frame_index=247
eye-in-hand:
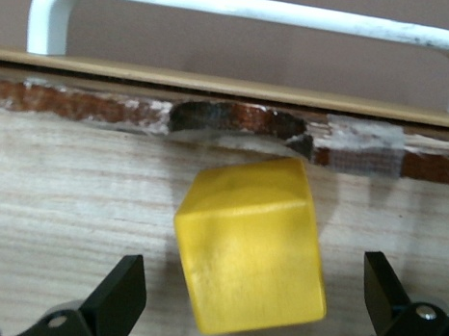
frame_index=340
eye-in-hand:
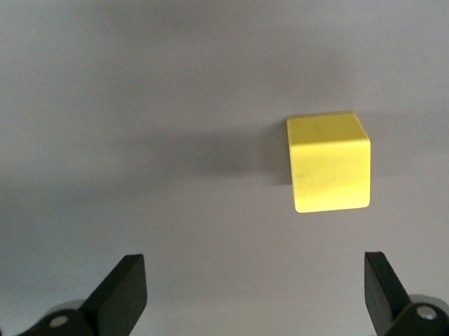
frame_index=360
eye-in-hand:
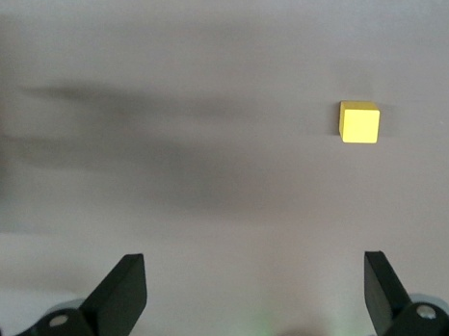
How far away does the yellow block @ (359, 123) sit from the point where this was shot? Close to 53.1 centimetres.
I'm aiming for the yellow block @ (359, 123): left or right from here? Right, judging by the image.
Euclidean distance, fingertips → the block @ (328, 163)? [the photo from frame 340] My estimate: 7.4 centimetres.
